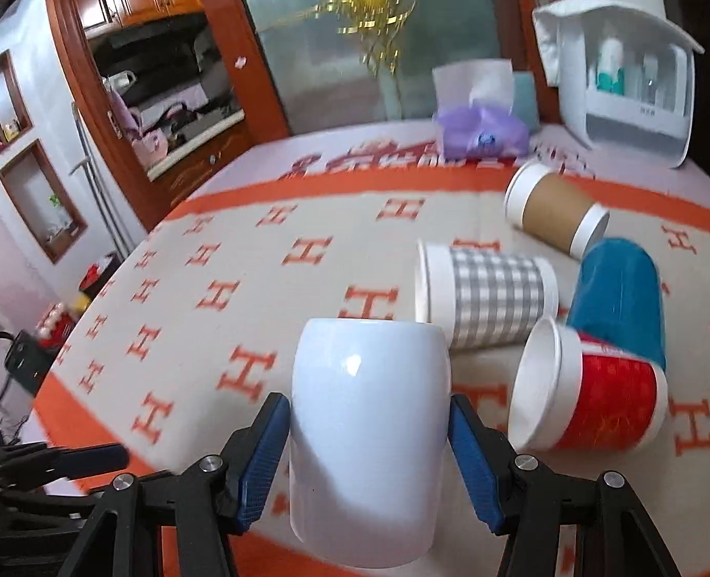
(1) Note to self: check how much farther the surface at <397, 144> is from the camera than the surface at <150, 399>.
A) 15.5cm
B) 30.3cm
C) 7.9cm
D) 59.2cm
Solution: B
(2) Along the viewing direction, how far away is the surface at <457, 155>?
A) 13.6cm
B) 29.6cm
C) 43.7cm
D) 20.1cm
Solution: C
(3) Camera distance of the surface at <592, 164>?
A) 38.1cm
B) 59.6cm
Solution: A
(4) between the surface at <363, 112> and the surface at <287, 529> which is further from camera
A) the surface at <363, 112>
B) the surface at <287, 529>
Solution: A
(5) Could you estimate how far the surface at <150, 111> is from the camera?
A) 36.0cm
B) 17.0cm
C) 76.2cm
D) 161.3cm
Solution: D
